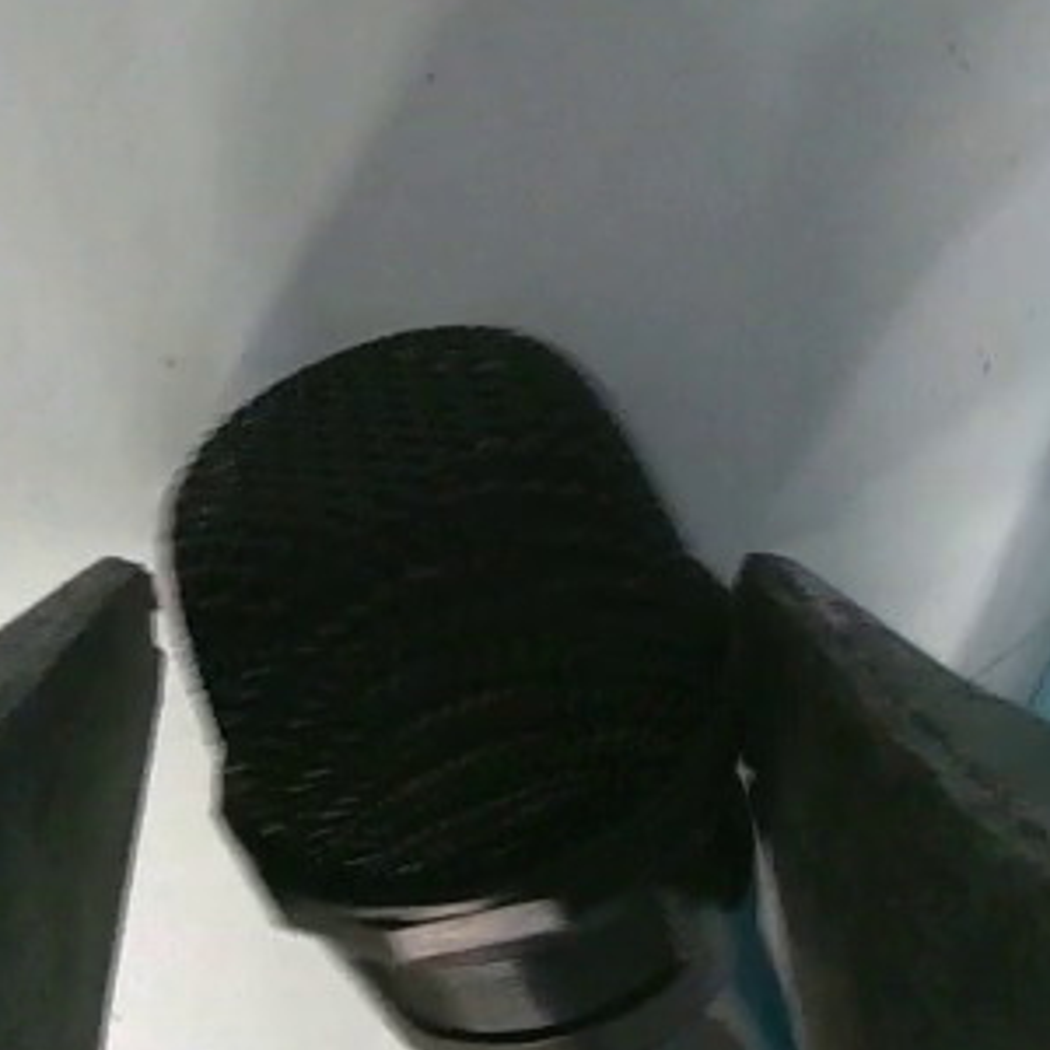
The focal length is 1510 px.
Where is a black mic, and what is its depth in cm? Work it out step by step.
Pixel: (453, 610)
Edges: (241, 844), (736, 771)
Apparent size = √((736 − 241)² + (844 − 771)²) = 500 px
True size ≈ 4.1 cm
Depth = focal length × true size / apparent size = 1510 × 4.1 / 500 = 12.4 cm
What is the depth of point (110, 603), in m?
0.13
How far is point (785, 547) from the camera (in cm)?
15.8
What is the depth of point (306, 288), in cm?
14.7
